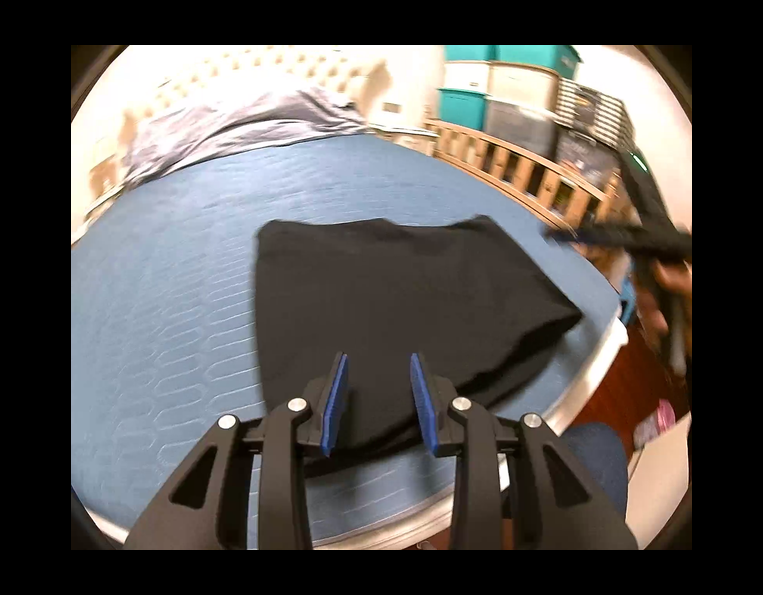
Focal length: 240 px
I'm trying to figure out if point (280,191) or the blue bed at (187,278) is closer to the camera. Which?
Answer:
the blue bed at (187,278)
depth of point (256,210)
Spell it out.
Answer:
fourteen inches
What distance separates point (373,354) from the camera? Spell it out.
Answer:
seven inches
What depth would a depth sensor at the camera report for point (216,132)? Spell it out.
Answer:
twenty-nine inches
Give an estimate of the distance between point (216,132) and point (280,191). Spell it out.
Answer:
thirty-five inches
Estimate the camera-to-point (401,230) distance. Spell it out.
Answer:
ten inches
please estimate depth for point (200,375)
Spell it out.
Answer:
six inches
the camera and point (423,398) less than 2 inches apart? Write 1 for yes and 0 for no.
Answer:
0
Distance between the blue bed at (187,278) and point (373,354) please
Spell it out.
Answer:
ten inches
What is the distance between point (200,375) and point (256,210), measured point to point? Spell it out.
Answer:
twelve inches
